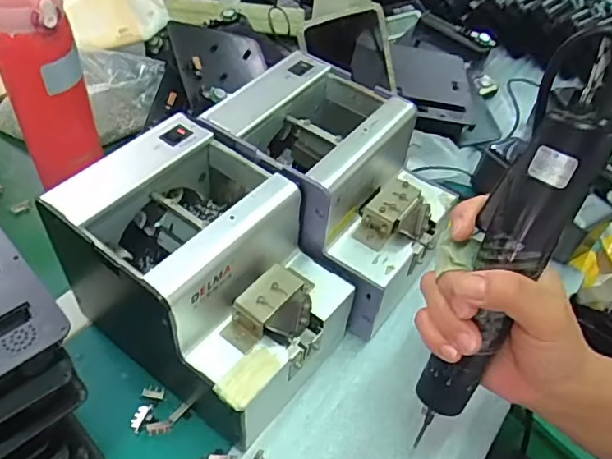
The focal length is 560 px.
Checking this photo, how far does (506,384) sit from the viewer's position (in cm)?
34.8

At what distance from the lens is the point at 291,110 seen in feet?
1.48

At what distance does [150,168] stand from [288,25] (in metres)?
0.42

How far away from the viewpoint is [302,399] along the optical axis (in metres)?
0.43

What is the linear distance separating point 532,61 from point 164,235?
57.4cm

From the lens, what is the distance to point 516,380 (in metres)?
0.34

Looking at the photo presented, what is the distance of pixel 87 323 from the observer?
464 millimetres

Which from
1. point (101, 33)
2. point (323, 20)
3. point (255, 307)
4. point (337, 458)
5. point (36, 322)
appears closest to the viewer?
point (36, 322)

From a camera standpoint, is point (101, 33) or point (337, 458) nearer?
point (337, 458)

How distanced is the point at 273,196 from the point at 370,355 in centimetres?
16.4

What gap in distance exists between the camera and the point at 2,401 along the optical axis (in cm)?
27.1

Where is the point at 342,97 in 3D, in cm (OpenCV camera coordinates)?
(3.1, -11.2, 47.6)

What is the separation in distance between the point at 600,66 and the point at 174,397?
0.35 m

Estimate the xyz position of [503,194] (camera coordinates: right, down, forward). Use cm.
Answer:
(11.1, -2.0, 31.4)

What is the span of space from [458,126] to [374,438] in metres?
0.36

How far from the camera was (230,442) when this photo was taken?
1.321 feet

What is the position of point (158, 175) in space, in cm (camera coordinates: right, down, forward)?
(-10.2, -3.8, 38.6)

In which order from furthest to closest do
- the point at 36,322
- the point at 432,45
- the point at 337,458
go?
the point at 432,45, the point at 337,458, the point at 36,322

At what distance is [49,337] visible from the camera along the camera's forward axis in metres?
0.27

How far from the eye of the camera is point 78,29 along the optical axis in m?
0.63

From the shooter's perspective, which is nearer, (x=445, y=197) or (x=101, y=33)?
(x=445, y=197)

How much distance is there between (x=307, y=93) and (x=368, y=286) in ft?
0.54

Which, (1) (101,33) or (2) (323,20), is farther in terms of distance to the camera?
(1) (101,33)
